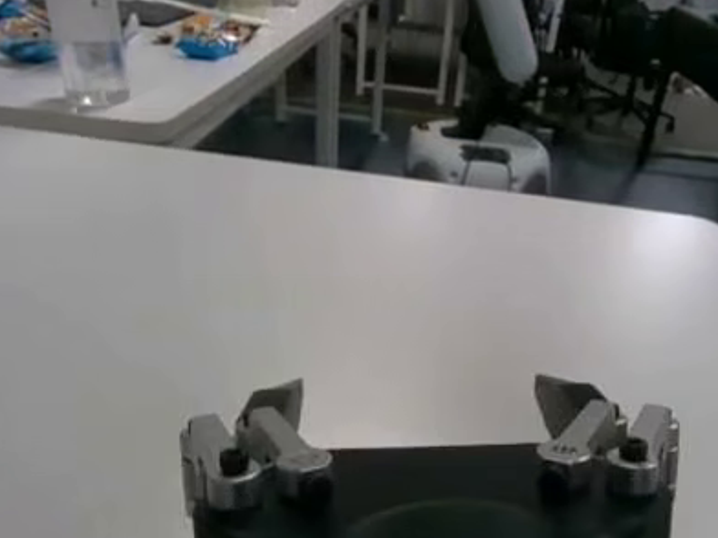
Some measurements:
Input: For point column 519, row 24 and point column 539, row 185, whose distance to the camera is larger?
Output: point column 539, row 185
Input: Tell me the distance from the viewpoint to point column 315, row 218. Use cm.
Output: 51cm
Input: Estimate how far from the lens point column 334, row 297 is. Use cm.
Output: 41cm
Input: How far off is point column 466, row 194 from point column 385, row 127? Use cm.
Output: 277cm
Input: Give me the depth of point column 466, row 194. Use cm.
Output: 56cm
Input: Which of point column 563, row 193 and point column 385, row 127 is at the front, depth-wise?
Output: point column 563, row 193
